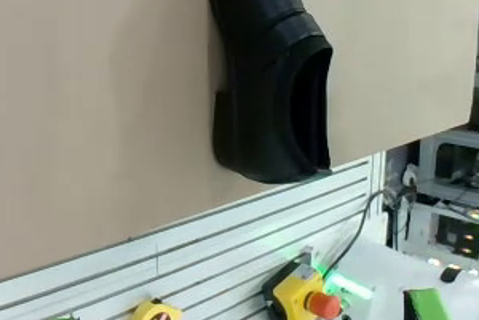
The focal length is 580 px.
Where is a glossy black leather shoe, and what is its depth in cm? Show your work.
Position in the image: (270, 136)
Opposite edges: (219, 26), (314, 23)
Apparent size = sqrt((314 - 219)**2 + (26 - 23)**2) = 95 px
Physical size ~ 8.1 cm
Distance from the camera = focal length * physical size / apparent size = 580 * 8.1 / 95 = 49.5 cm
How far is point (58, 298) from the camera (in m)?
0.59
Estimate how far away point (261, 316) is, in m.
0.86
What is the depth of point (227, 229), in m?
0.77
